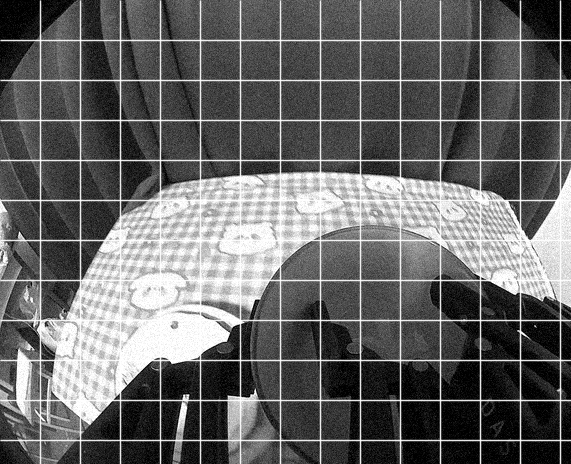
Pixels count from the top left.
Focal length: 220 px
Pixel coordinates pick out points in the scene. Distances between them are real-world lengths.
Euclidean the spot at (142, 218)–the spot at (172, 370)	49.0 cm
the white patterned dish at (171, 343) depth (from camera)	22.2 cm
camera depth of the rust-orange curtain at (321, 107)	37.8 cm
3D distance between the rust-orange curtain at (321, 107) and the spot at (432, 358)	45.2 cm
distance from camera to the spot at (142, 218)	43.4 cm
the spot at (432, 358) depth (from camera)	10.1 cm
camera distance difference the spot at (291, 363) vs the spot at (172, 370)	2.6 cm
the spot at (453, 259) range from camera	10.0 cm
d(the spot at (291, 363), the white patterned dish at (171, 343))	20.2 cm
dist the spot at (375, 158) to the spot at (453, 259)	44.7 cm
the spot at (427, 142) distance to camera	40.5 cm
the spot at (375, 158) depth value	46.8 cm
